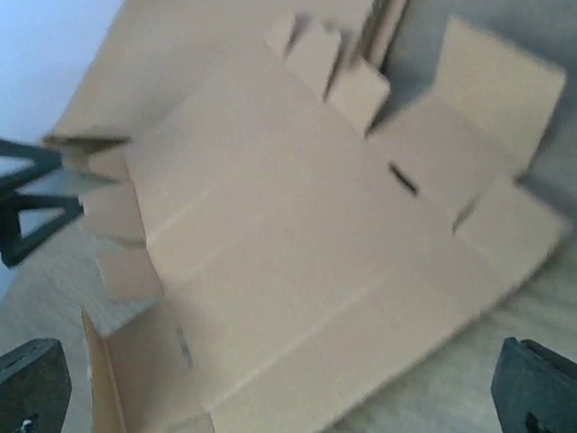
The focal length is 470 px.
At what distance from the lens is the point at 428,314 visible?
9.62 inches

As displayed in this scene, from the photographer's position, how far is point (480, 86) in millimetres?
275

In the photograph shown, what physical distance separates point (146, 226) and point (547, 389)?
1.093ft

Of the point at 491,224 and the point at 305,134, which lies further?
the point at 305,134

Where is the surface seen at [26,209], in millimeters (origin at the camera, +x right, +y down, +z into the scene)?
(-226, -6, 395)

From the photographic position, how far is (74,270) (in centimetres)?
52.7

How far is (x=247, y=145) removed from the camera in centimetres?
37.5

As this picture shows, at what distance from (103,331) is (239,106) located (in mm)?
247

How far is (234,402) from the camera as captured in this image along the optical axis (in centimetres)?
27.3

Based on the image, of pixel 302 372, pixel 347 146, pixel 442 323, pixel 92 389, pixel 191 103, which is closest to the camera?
pixel 442 323

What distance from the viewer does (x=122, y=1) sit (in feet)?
2.45

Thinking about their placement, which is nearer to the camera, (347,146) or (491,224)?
(491,224)

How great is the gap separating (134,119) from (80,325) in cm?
24.8

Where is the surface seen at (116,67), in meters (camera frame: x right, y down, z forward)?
(-0.247, -0.214, 0.656)

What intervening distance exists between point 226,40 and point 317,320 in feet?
1.15

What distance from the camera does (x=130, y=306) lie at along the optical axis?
0.43 meters

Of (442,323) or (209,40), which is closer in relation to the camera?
(442,323)

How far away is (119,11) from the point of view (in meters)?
0.74

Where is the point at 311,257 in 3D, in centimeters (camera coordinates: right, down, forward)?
(1.4, 2.5, 29.4)

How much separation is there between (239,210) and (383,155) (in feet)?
0.35

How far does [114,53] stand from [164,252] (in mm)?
467

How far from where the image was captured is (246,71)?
0.44 metres

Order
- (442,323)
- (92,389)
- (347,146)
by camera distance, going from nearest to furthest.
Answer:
(442,323) → (92,389) → (347,146)
